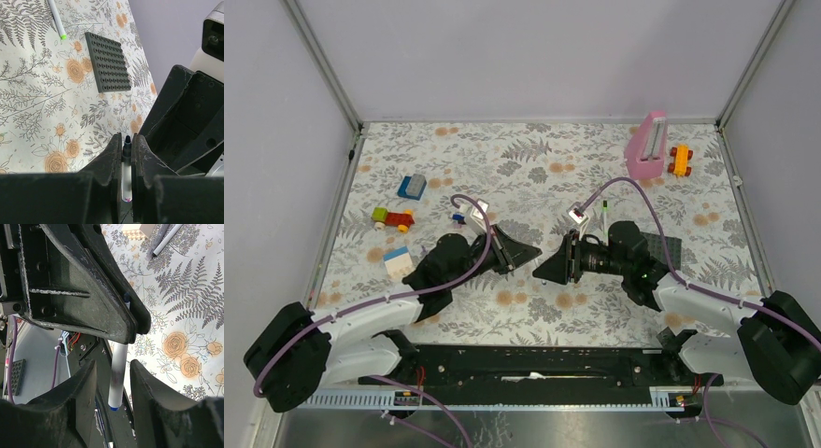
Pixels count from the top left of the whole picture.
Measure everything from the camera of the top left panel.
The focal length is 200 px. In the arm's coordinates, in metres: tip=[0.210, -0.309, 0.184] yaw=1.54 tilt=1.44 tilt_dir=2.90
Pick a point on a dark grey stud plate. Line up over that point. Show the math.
Dark grey stud plate: at (108, 62)
Where the gripper would land: (1, 163)
Gap right in the image ≈ 0.156 m
Gap up in the image ≈ 0.254 m
Image right, in the arm's axes = (cos(yaw), sin(yaw)) = (cos(1.54), sin(1.54)) = (0.031, 1.000)
Image up, in the arm's axes = (-sin(yaw), cos(yaw)) = (-1.000, 0.031)
Move = gap right · image right + gap up · image up = 0.156 · (0.031, 1.000) + 0.254 · (-1.000, 0.031) = (-0.249, 0.164) m
New position = tip + move = (0.210, -0.309) + (-0.249, 0.164) = (-0.039, -0.145) m
Length of the move = √((-0.249)² + 0.164²) = 0.298 m
Lined up already (within 0.02 m)? 0.298 ≥ 0.02, so no
